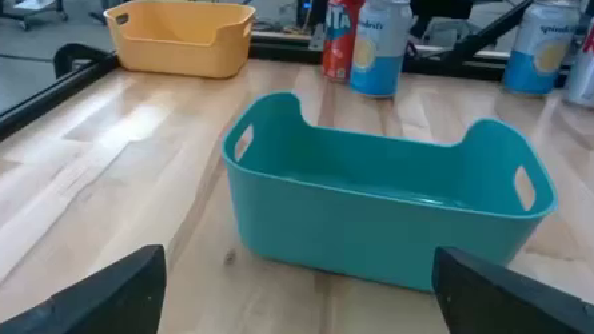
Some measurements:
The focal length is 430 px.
<question>Quick sanity check: the point at [252, 72] more than 120 centimetres out from the camera?</question>
<answer>No</answer>
<question>how far is the point at [495, 132] from the point at [194, 166] in real life
(in centimetres) No need to be exact. Don't use digits.</question>
<answer>Twenty-six centimetres</answer>
<question>Depth reading at the point at [495, 132] (centimetres)? No need to be exact. Don't use digits.</question>
<answer>Thirty-five centimetres</answer>
<question>Looking at this photo, what's the depth of the point at [194, 166] (centimetres)? No need to be exact. Don't use digits.</question>
<answer>Forty-one centimetres</answer>
<question>How far does the camera sit from the point at [224, 258] (centimetres)? No need to be exact. Don't use digits.</question>
<answer>Thirty centimetres</answer>
<question>In this image, which is closer: the point at [58, 243] or the point at [430, 60]?</question>
<answer>The point at [58, 243]</answer>
<question>Estimate the distance from the camera to the point at [174, 231]. (in centimetres) No need to be exact. Don't use digits.</question>
<answer>Thirty-two centimetres</answer>
